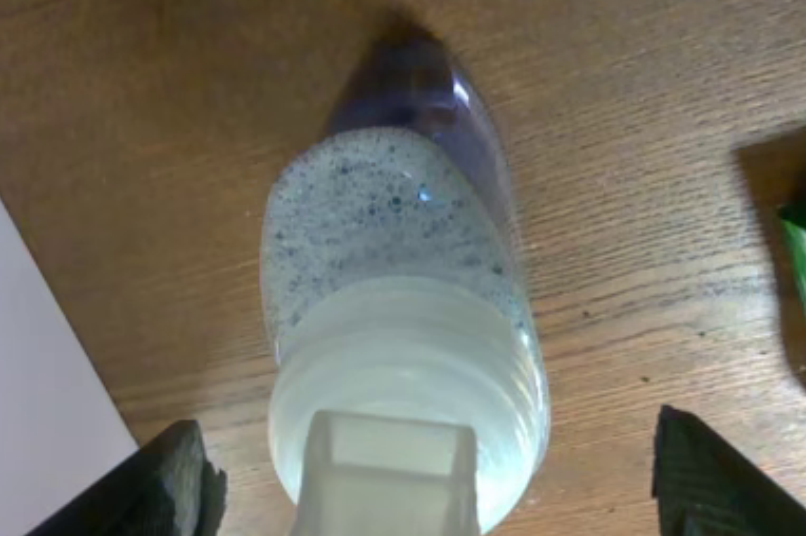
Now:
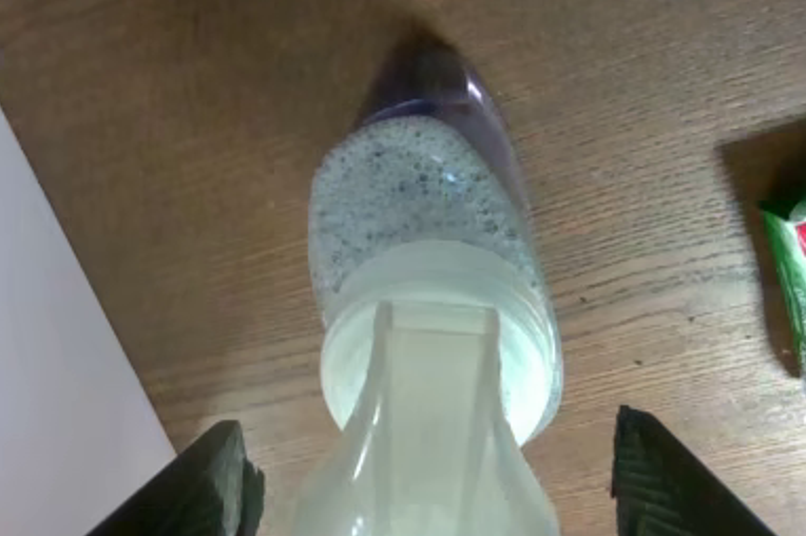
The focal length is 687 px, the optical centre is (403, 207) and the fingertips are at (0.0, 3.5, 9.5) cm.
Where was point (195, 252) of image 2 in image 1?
[167, 263]
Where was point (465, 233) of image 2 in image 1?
[442, 267]
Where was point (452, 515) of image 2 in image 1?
out of view
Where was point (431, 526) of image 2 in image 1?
out of view
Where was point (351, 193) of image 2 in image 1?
[312, 214]
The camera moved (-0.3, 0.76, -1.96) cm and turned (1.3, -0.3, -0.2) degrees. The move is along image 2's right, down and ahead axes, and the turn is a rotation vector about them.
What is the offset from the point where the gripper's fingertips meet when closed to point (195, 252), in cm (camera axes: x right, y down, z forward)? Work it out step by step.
In image 1: (167, 263)
Lens distortion: small
Without the rotation = (167, 263) rotated by (-1.3, 0.3, 0.2) degrees = (170, 278)
Parallax in y = 278 - 252 = 26 px
Pixels from centre = 278 - 207 = 71 px
Depth = (focal length × move down - pixels from centre × move ahead) / parallax = (687 × 0.76 - 71 × (-1.96)) / 26 = (522.12 - (-139.16)) / 26 = 661.28 / 26 = 25.4 cm
Right of the camera = (x - centre x) × depth / focal length = (195 - 403) × 25.4 / 687 = -7.7 cm
Down from the camera = (y - centre y) × depth / focal length = (252 - 207) × 25.4 / 687 = 1.7 cm
From the fingertips = (right, down, depth) - fingertips = (-7.7, 1.7, 25.4) - (0.0, 3.5, 9.5) = (-7.7, -1.8, 15.9) cm
Between the fingers? no
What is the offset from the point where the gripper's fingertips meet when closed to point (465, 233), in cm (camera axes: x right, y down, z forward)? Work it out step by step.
In image 1: (442, 267)
Lens distortion: small
Without the rotation = (442, 267) rotated by (-1.3, 0.3, 0.2) degrees = (445, 283)
Parallax in y = 283 - 233 = 50 px
Pixels from centre = 283 - 207 = 76 px
Depth = (focal length × move down - pixels from centre × move ahead) / parallax = (687 × 0.76 - 76 × (-1.96)) / 50 = (522.12 - (-148.96)) / 50 = 671.08 / 50 = 13.4 cm
Right of the camera = (x - centre x) × depth / focal length = (465 - 403) × 13.4 / 687 = 1.2 cm
Down from the camera = (y - centre y) × depth / focal length = (233 - 207) × 13.4 / 687 = 0.5 cm
From the fingertips = (right, down, depth) - fingertips = (1.2, 0.5, 13.4) - (0.0, 3.5, 9.5) = (1.2, -3.0, 3.9) cm
Between the fingers? no
